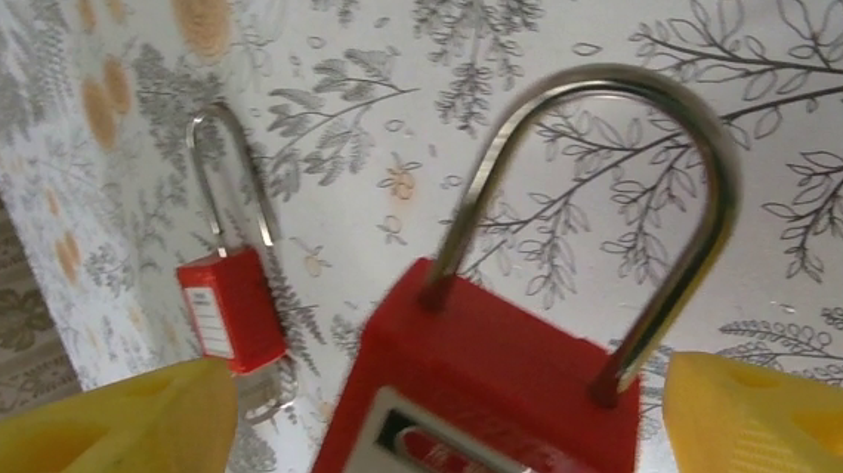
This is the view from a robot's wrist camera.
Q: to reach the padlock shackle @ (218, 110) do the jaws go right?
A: No
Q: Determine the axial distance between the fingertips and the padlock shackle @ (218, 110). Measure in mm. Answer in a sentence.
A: The remaining forward travel before the fingers are even with the padlock shackle @ (218, 110) is 136 mm.
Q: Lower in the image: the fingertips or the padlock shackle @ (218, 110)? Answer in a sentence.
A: The fingertips are lower in the image.
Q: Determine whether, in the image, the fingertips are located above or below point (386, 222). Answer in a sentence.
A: In the image, the fingertips are below point (386, 222).
